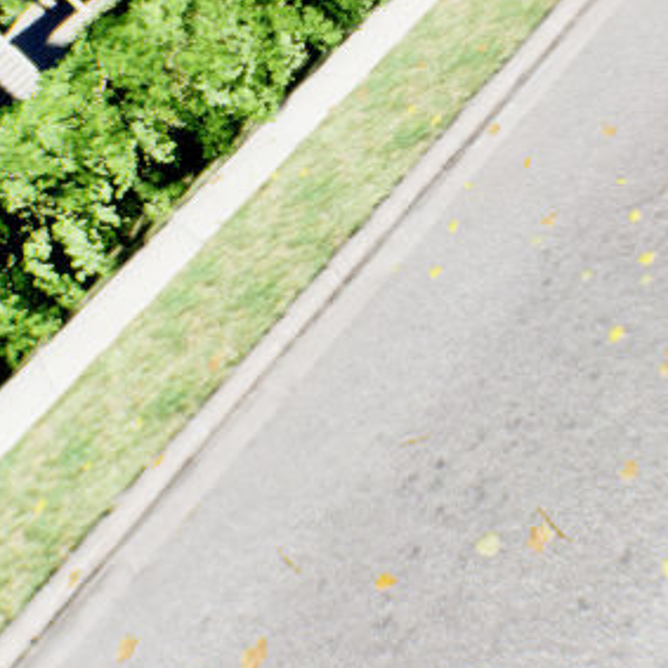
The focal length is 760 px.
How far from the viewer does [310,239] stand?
5946 mm

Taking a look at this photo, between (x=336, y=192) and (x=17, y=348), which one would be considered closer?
(x=336, y=192)

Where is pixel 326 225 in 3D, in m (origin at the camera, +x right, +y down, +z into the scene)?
(-0.04, -0.89, 5.92)

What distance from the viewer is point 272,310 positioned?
5682 mm

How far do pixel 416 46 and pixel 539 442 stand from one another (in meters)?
4.62

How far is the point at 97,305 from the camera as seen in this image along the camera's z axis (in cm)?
784

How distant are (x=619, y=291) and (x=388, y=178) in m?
2.43

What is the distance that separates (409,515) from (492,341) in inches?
39.3

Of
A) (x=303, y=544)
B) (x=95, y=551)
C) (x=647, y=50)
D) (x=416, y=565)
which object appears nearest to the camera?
(x=416, y=565)

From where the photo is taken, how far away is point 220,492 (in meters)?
5.04

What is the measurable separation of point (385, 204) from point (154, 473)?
7.77 feet

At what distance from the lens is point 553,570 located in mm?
3277

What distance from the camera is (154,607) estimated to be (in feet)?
15.8

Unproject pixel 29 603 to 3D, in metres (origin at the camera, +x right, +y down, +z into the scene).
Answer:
(-1.83, 1.56, 5.46)

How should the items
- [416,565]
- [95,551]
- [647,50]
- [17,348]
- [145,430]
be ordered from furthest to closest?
[17,348], [145,430], [95,551], [647,50], [416,565]

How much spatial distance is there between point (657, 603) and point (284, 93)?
677 cm

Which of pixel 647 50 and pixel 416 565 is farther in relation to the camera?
pixel 647 50

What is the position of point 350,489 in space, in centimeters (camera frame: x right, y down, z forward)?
(12, 77, 431)

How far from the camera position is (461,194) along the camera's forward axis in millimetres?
5206

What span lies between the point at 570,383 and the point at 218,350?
2.90 m

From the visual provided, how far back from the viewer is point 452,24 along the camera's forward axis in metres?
6.69

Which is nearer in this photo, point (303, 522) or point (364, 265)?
point (303, 522)

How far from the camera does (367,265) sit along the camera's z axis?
17.9ft
